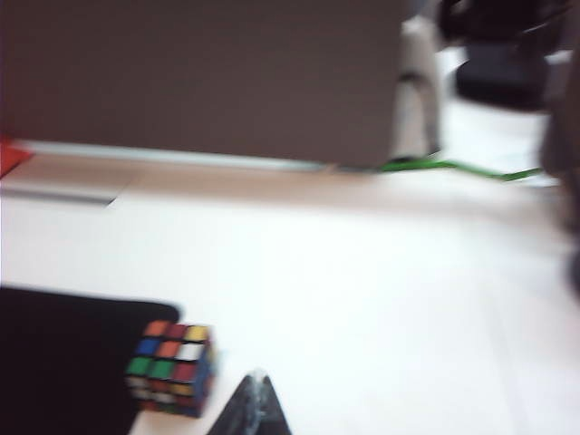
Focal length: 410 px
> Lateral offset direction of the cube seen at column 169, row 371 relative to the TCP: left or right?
Left, that's it.
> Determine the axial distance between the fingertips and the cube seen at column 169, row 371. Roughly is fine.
The cube seen at column 169, row 371 is 16 centimeters ahead.
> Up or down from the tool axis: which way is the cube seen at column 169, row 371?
It's down in the gripper's frame.
